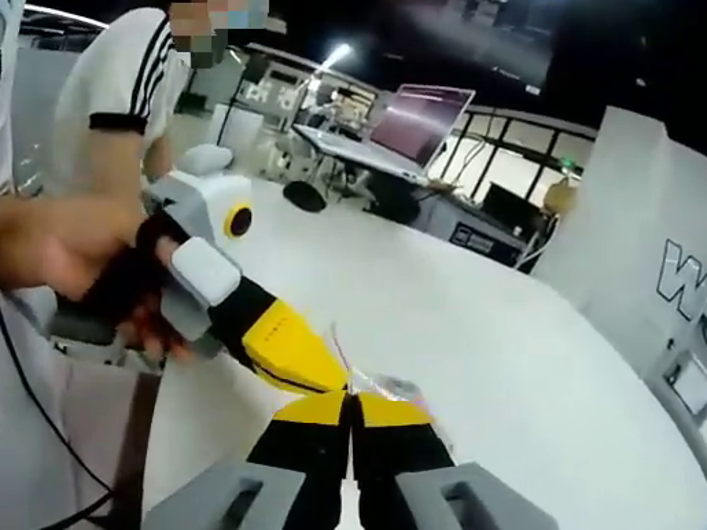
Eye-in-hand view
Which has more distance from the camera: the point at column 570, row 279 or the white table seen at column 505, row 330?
The point at column 570, row 279

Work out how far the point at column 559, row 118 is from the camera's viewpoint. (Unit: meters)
Roughly 2.929 m

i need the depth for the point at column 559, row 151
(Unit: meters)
Roughly 2.994 m

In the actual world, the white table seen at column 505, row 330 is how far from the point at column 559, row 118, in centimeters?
Roughly 423.5 cm

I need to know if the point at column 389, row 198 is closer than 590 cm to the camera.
Yes

